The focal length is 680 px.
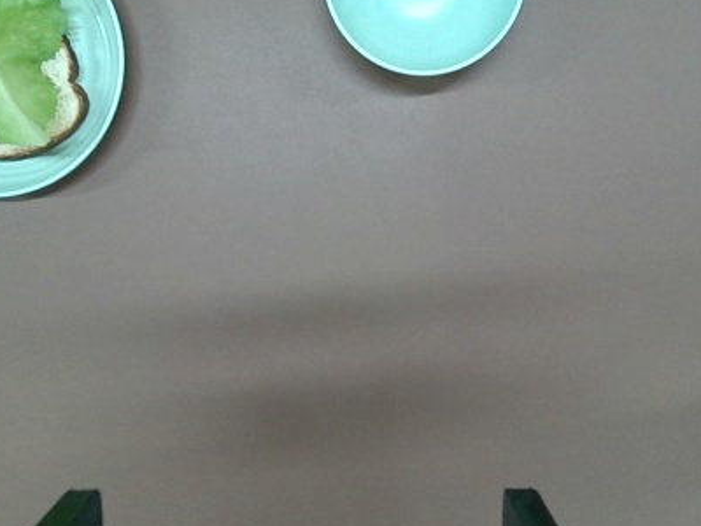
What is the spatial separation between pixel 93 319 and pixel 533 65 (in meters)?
0.389

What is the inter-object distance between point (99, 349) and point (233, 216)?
15.0 cm

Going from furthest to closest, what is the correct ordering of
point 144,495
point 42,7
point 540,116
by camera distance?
point 144,495 → point 540,116 → point 42,7

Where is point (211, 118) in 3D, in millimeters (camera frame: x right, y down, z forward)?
(-105, -109, 507)

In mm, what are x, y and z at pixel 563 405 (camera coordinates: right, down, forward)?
(170, 114, 545)

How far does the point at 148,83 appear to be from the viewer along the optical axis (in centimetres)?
50.3

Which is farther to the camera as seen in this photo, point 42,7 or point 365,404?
point 365,404

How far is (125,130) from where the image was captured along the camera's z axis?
0.507m

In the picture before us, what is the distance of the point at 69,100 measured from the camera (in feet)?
1.579

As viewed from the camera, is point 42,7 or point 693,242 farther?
point 693,242

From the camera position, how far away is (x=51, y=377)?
1.748 feet

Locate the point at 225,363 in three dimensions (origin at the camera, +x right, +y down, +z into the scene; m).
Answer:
(-0.098, 0.079, 0.534)

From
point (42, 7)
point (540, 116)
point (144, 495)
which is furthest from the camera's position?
point (144, 495)

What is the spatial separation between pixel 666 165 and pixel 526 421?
0.228 meters

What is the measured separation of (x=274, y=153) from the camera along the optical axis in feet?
1.680

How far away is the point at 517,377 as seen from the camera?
54.1 centimetres

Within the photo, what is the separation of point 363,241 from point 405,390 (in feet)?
0.404

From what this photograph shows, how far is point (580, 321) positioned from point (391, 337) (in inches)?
5.89

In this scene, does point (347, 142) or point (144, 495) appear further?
point (144, 495)

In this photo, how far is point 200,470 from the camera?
21.51 inches

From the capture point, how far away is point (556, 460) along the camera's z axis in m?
0.552

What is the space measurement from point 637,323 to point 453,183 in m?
0.185

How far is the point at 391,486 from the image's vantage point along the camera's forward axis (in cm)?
55.2
